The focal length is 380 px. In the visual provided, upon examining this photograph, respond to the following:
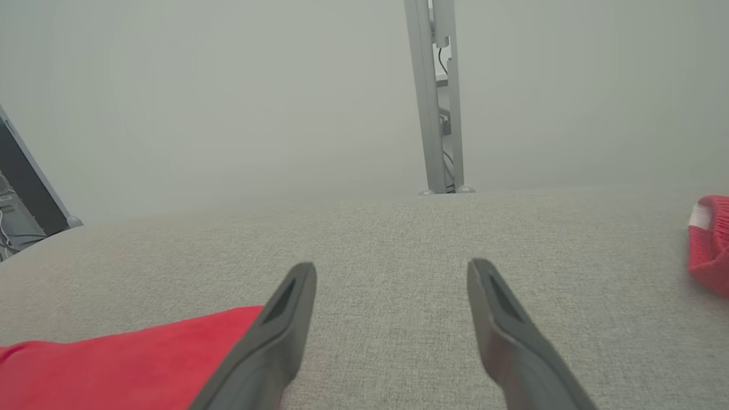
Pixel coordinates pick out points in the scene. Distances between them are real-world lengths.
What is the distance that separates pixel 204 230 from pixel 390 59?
1.308 feet

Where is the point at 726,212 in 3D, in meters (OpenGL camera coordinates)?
(0.245, -0.004, -0.235)

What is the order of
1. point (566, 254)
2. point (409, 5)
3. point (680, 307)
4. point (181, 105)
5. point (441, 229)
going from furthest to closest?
point (181, 105) → point (409, 5) → point (441, 229) → point (566, 254) → point (680, 307)

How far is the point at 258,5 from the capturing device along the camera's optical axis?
0.647 m

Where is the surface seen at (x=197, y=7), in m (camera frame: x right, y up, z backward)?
(-0.282, 0.332, -0.675)

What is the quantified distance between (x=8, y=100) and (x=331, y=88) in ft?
2.466

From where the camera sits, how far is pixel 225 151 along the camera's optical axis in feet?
2.583

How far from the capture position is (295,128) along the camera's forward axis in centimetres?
72.7

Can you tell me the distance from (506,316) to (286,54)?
0.674m

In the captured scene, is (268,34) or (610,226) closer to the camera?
(610,226)

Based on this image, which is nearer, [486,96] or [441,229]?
[441,229]

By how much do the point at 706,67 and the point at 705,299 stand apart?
49.8 cm

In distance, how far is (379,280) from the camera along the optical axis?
0.277m

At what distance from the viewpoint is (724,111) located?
53.4 centimetres

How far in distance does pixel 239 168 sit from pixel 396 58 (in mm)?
390

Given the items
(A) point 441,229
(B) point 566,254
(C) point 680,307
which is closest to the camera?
(C) point 680,307

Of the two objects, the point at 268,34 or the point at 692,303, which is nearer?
the point at 692,303

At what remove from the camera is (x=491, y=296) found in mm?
86

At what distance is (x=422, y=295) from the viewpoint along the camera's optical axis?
254 mm

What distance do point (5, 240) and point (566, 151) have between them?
169.3cm

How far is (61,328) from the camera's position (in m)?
0.312

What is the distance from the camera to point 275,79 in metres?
0.695

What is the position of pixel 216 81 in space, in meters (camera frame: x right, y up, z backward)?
(-0.271, 0.224, -0.725)
